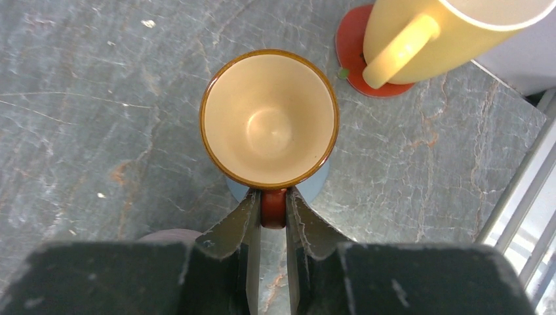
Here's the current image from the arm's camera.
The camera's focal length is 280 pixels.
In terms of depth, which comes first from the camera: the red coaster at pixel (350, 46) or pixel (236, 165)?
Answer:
pixel (236, 165)
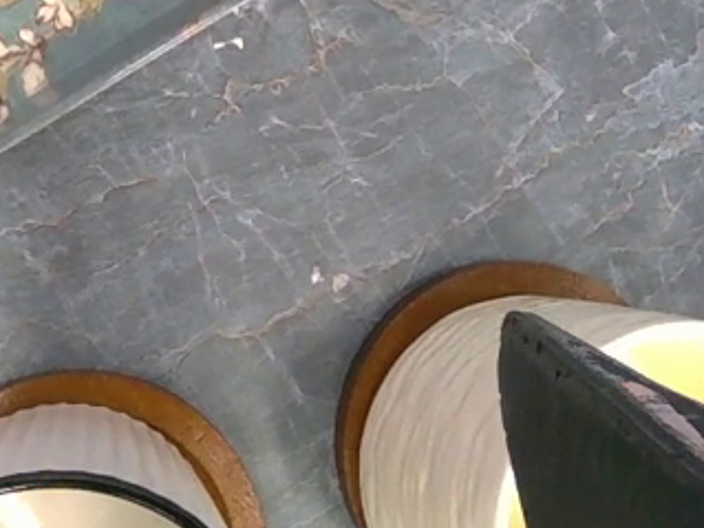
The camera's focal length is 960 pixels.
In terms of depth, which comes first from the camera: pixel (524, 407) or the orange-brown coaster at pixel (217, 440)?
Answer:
pixel (524, 407)
